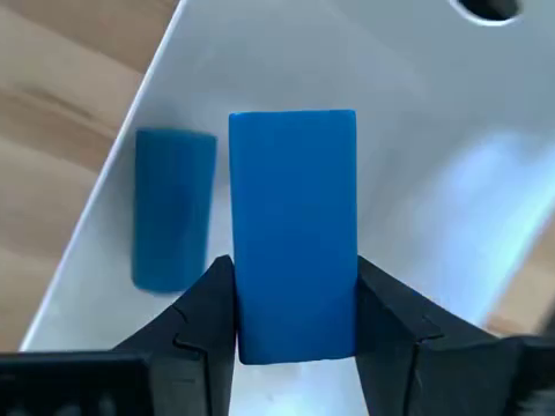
depth of the point at 420,60
Answer in inches. Just the number.
Answer: 7.2
distance camera the white bin at pixel 362,69
Answer in inches. Just the number.
Answer: 7.3
what's the real distance the blue block at pixel 294,231 to the white bin at pixel 362,69
Answer in inches. Just the number.
Answer: 5.0
Give me the range from the camera to the point at 421,65. Answer in inches. Just the number.
Answer: 7.2
